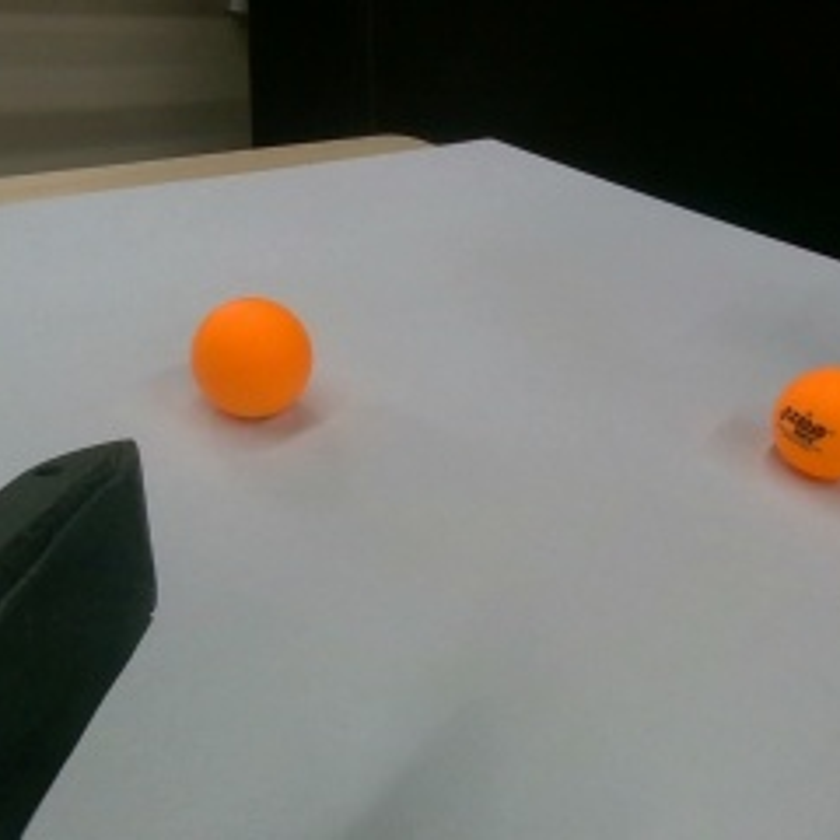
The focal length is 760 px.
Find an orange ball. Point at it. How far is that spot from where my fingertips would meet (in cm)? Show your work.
Where the fingertips would meet: pixel (495, 470), depth ≈ 11.4 cm
Orange ball: pixel (253, 344), depth ≈ 24.0 cm
Forward = object depth − fingertip depth = 24.0 − 11.4 = 12.6 cm
Right of the fingertips ≈ -6.6 cm
Down from the fingertips ≈ -3.1 cm
Distance = √(forward² + right² + down²) = √(12.6² + (-6.6)² + (-3.1)²) = 14.6 cm
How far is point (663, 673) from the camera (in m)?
0.194
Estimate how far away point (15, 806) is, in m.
0.061
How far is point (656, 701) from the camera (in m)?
0.186
